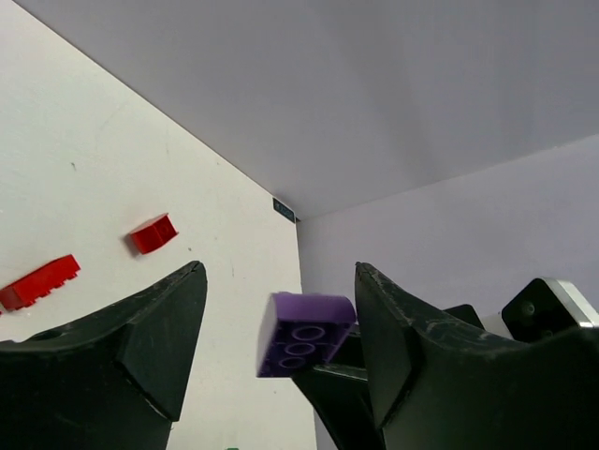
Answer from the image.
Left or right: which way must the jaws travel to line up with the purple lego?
right
